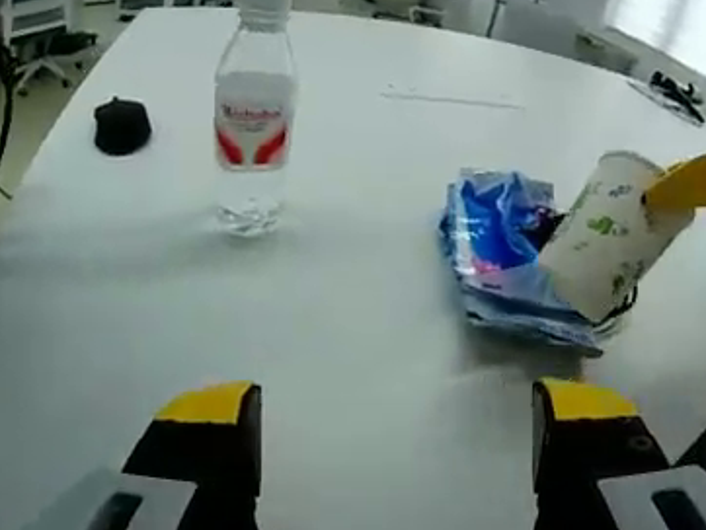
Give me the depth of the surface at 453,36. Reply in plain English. The z-distance from the camera to the surface at 453,36 is 102.8 centimeters.
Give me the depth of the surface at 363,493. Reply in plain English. The z-distance from the camera to the surface at 363,493 is 19.0 centimeters.
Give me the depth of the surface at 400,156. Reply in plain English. The z-distance from the camera to the surface at 400,156 is 43.8 centimeters.
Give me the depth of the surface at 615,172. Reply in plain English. The z-distance from the camera to the surface at 615,172 is 18.6 centimeters.
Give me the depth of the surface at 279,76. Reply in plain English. The z-distance from the camera to the surface at 279,76 is 23.2 centimeters.
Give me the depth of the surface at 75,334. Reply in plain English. The z-distance from the camera to the surface at 75,334 is 22.0 centimeters.
